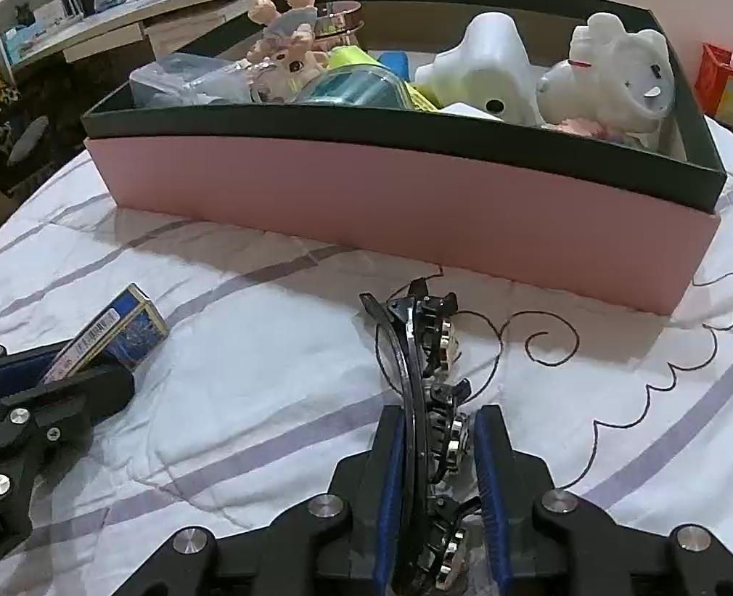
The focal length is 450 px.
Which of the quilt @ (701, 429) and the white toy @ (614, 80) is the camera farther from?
The white toy

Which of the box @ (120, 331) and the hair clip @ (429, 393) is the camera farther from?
The box

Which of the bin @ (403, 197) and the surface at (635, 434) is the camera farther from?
The bin @ (403, 197)

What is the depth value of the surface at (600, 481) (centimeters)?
9.9 centimeters

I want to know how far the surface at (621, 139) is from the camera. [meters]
0.155 meters

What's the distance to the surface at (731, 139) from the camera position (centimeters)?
19.7 centimeters

